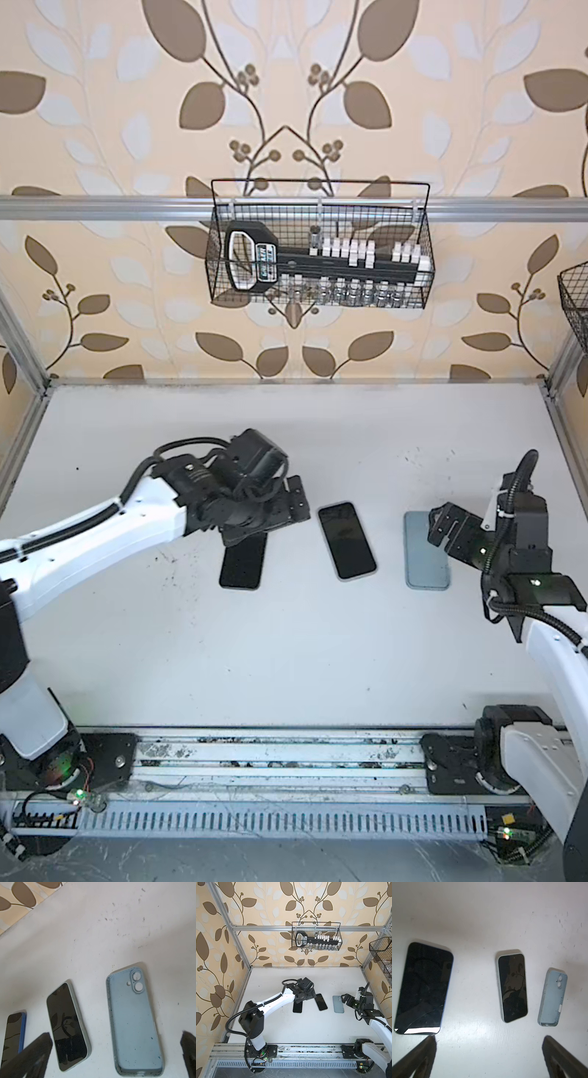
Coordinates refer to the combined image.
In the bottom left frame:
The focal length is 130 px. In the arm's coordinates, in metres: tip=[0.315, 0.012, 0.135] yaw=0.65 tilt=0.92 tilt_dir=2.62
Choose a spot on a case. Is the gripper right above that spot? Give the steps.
Case: at (132, 1023)
Where the gripper would land: (151, 1030)
Offset right in the image ≈ -0.029 m
Offset up in the image ≈ 0.008 m
Image right, in the arm's axes = (cos(yaw), sin(yaw)) = (cos(0.65), sin(0.65)) = (0.796, 0.605)
Image up, in the arm's axes = (-sin(yaw), cos(yaw)) = (-0.605, 0.796)
Move = offset right * image right + offset up * image up = -0.029 * (0.796, 0.605) + 0.008 * (-0.605, 0.796) = (-0.028, -0.011) m
Goal = tip + move = (0.315, 0.012) + (-0.028, -0.011) = (0.287, 0.001) m
Length of the move = sqrt((-0.028)^2 + (-0.011)^2) = 0.030 m
Lined up (within 0.02 m)? 0.030 >= 0.02, so no
